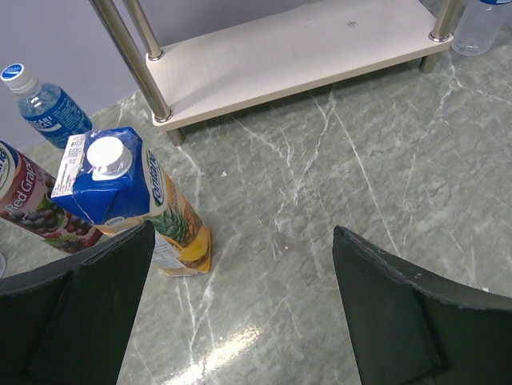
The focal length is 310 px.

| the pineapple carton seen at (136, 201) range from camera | 262 mm |
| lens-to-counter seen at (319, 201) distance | 460 mm |
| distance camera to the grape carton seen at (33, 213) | 366 mm |
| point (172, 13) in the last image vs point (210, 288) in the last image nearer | Point (210, 288) in the last image |
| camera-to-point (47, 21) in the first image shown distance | 484 mm |
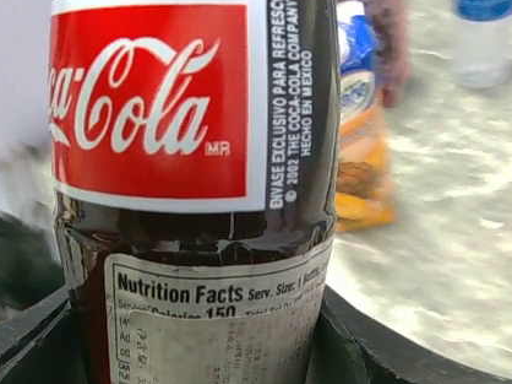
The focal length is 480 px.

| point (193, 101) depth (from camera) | 75 mm |
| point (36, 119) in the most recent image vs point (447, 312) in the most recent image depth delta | 305 mm |
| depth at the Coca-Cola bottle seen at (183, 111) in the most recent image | 75 mm |
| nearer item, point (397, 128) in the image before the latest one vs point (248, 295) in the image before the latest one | Point (248, 295) in the image before the latest one |
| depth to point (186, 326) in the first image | 401 mm |
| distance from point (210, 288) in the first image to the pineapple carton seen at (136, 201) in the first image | 203 mm |
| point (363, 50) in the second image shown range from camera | 355 mm |
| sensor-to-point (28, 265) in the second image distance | 529 mm |
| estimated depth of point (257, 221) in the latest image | 83 mm |
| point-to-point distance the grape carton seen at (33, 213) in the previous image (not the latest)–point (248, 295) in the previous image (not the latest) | 280 mm |
